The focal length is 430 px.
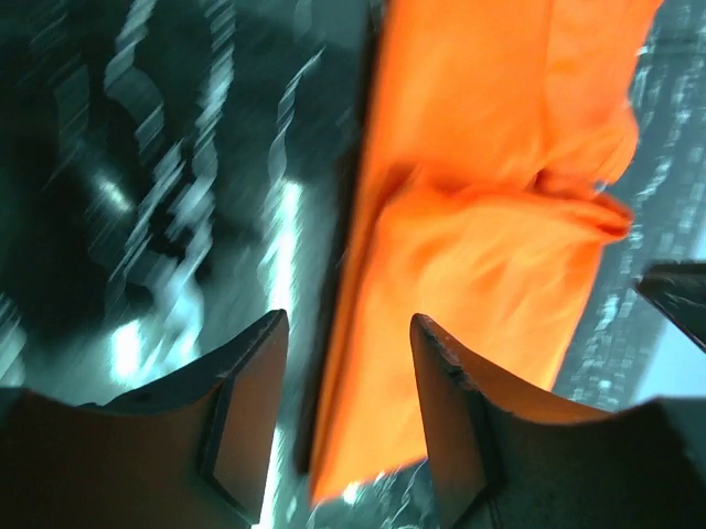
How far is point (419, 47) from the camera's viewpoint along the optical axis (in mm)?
170

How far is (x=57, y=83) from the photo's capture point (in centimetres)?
11.2

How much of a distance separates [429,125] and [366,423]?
0.148 meters

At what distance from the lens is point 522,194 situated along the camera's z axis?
0.735ft

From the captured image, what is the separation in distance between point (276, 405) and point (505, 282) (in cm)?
17.2

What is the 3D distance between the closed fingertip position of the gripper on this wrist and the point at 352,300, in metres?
0.047

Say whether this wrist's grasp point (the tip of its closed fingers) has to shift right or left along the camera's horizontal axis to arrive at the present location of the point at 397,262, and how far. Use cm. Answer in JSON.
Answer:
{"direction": "right", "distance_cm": 2.2}

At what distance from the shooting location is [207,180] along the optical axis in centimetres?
14.4

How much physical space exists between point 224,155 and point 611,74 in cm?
22.9

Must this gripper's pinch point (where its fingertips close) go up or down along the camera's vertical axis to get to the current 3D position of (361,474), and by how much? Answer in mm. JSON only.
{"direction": "down", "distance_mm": 92}

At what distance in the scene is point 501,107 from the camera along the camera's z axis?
203 millimetres

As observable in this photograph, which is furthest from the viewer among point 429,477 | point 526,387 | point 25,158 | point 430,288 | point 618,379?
point 618,379

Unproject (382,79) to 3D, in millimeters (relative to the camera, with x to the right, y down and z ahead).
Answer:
(11, -74, 169)

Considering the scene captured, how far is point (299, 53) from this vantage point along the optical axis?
150 millimetres

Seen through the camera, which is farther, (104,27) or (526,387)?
(104,27)

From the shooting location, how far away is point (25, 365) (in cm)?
12.9

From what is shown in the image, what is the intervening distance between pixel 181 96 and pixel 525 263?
0.210 metres

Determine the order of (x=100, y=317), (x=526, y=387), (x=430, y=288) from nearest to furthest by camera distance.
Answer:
(x=526, y=387), (x=100, y=317), (x=430, y=288)

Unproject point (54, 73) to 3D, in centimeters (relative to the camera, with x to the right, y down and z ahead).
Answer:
(-7.8, -5.1, 11.0)

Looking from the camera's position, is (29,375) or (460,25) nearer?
(29,375)

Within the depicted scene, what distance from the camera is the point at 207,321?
0.163m

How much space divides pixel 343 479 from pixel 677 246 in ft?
1.745

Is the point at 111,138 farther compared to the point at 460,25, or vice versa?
the point at 460,25

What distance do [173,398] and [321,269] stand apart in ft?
0.389

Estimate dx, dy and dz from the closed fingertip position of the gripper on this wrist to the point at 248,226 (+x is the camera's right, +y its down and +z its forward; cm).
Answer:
(-3.8, -3.5, 1.1)

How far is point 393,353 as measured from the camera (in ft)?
0.702

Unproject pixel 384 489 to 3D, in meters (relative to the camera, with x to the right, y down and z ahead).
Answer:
(0.020, 0.148, 0.286)
